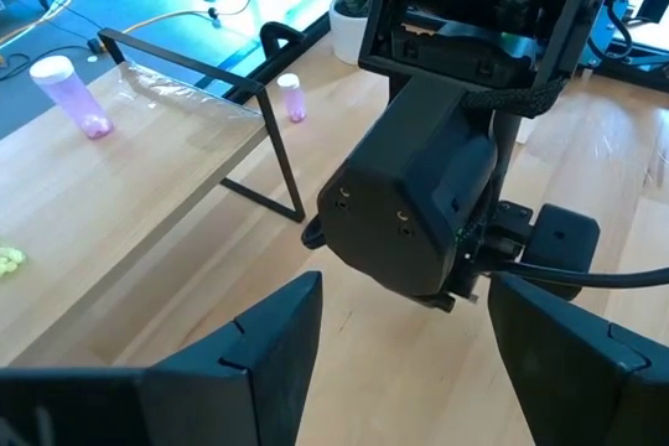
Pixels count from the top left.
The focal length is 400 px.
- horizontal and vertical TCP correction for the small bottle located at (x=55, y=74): left by 24 cm; up by 6 cm
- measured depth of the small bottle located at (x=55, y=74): 29 cm
